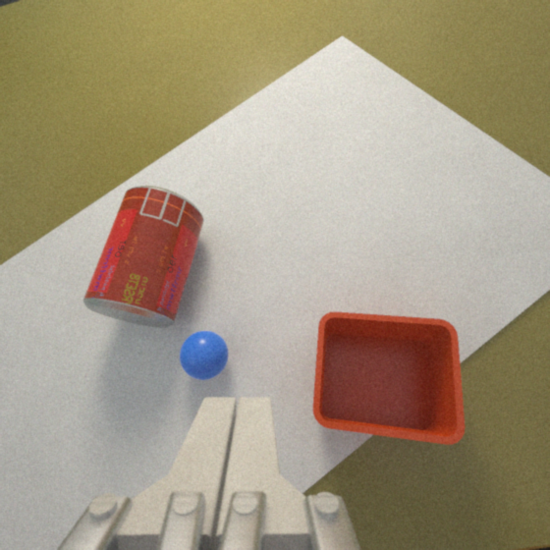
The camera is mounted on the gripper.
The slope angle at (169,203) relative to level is 37 degrees.
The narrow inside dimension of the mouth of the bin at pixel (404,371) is 66 millimetres.
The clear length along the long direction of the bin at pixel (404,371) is 80 millimetres.
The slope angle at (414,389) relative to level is 0 degrees.
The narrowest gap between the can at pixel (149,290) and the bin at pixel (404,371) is 123 millimetres.
